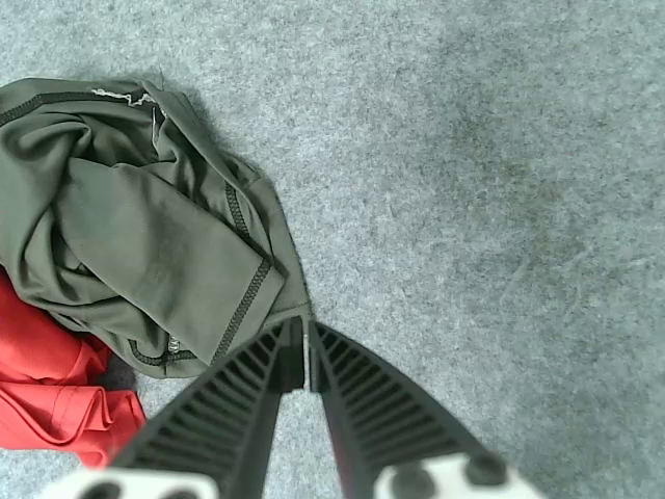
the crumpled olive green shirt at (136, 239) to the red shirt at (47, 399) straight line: 4 inches
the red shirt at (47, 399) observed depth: 10 inches
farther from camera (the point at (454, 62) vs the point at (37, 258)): the point at (454, 62)
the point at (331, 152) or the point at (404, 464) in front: the point at (404, 464)
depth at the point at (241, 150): 12 inches
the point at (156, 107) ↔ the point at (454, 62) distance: 7 inches
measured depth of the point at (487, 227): 11 inches
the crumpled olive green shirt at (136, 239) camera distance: 10 inches
